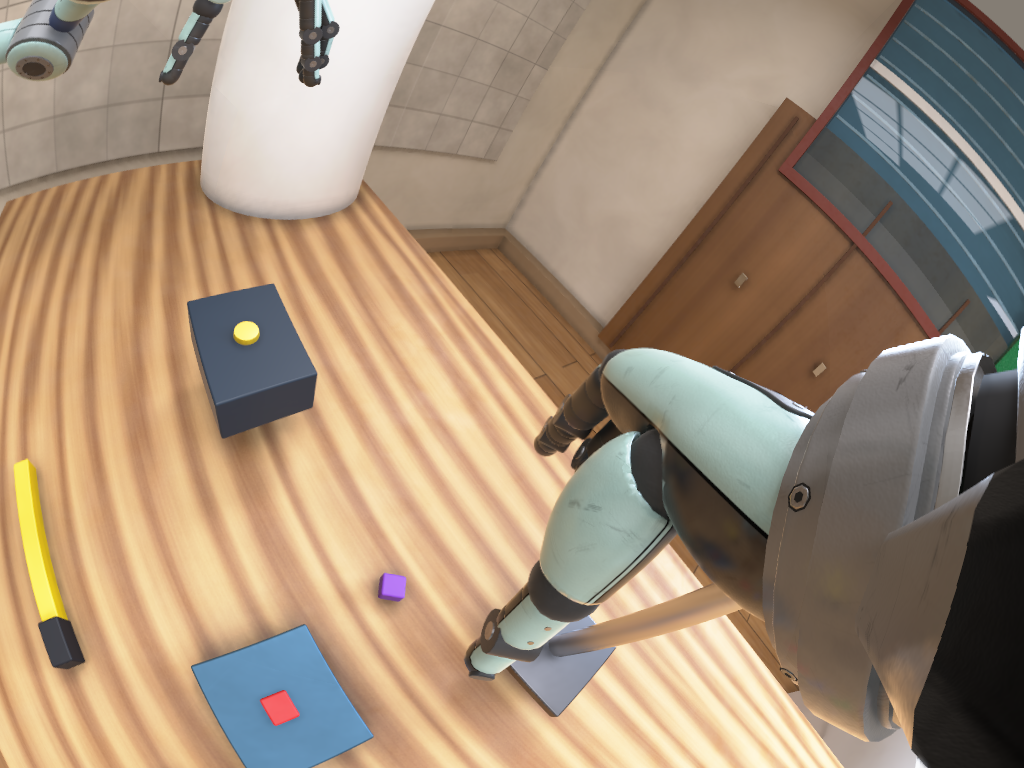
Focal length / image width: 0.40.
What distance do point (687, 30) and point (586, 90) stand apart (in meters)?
0.66

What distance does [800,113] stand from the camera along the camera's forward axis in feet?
3.52

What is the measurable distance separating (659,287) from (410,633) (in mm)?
1768

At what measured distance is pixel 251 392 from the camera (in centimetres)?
26.2

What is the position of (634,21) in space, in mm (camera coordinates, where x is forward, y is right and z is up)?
(1431, 632, 1871)

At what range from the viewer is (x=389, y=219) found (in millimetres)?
674

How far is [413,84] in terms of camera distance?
1.20 m

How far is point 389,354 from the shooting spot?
0.48 m

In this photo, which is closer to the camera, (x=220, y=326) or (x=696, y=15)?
(x=220, y=326)

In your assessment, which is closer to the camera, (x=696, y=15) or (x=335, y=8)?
(x=335, y=8)

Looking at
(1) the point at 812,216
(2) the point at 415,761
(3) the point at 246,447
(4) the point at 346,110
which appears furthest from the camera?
(1) the point at 812,216

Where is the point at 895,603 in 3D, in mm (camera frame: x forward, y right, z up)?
(15, 25, -14)

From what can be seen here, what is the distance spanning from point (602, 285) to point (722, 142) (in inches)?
38.66

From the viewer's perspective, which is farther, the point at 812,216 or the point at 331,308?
the point at 812,216

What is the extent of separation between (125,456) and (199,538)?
0.364 feet

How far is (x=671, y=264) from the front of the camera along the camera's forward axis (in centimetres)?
168.6

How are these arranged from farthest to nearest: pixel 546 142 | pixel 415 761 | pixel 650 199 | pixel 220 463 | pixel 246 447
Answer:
pixel 546 142, pixel 650 199, pixel 246 447, pixel 220 463, pixel 415 761

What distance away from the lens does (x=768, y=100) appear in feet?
3.98

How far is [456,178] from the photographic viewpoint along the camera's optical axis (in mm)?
1808

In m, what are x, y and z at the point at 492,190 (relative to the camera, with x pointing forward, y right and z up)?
(2.044, -0.107, 1.058)

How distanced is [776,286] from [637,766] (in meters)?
1.68

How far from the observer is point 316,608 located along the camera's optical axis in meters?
0.27

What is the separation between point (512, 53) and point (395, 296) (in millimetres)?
1485
